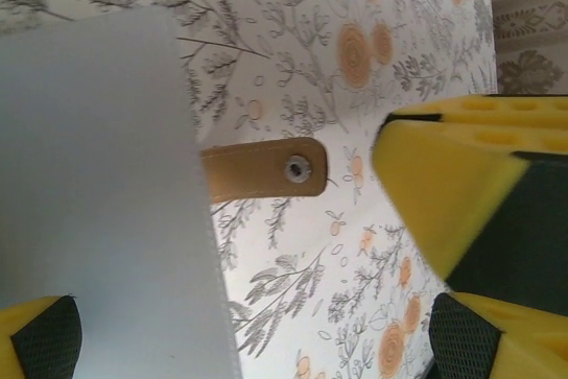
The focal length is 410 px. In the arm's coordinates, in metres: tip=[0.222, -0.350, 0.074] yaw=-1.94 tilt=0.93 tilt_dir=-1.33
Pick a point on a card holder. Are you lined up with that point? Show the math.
Card holder: pixel (67, 176)
Spot straight below the gripper: (121, 275)
Gap right in the picture ≈ -0.027 m
Gap up in the picture ≈ 0.033 m
Picture right, in the arm's axes = (cos(yaw), sin(yaw)) = (cos(-1.94), sin(-1.94)) = (-0.361, -0.933)
Picture up, in the arm's axes = (-sin(yaw), cos(yaw)) = (0.933, -0.361)
Move = gap right · picture right + gap up · picture up = -0.027 · (-0.361, -0.933) + 0.033 · (0.933, -0.361) = (0.041, 0.013) m
Target = tip + move = (0.222, -0.350) + (0.041, 0.013) = (0.263, -0.337) m
Length of the move = √(0.041² + 0.013²) = 0.043 m
Lined up (within 0.02 m)? 0.043 ≥ 0.02, so no
